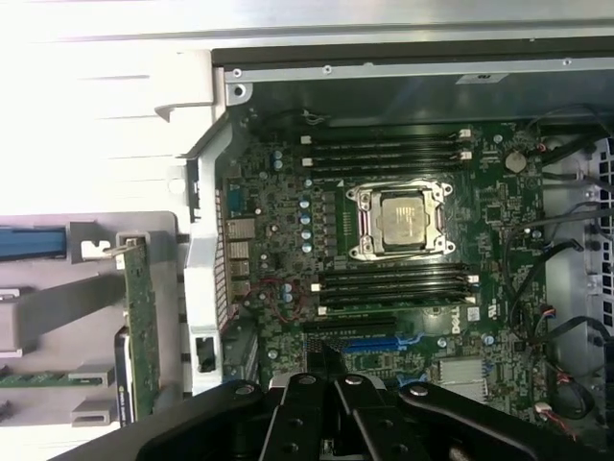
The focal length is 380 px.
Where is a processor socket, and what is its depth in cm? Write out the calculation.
Pixel: (399, 213)
Edges: (359, 222), (442, 217)
Span in the image = sqrt((442 - 359)**2 + (222 - 217)**2) = 83 px
True span ~ 8.0 cm
Depth = focal length * true span / span in the image = 380 * 8.0 / 83 = 36.6 cm
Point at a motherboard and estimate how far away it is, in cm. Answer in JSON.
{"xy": [366, 232], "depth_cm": 35.6}
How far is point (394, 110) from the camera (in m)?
0.322
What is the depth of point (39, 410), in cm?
36.9
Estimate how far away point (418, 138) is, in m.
0.356
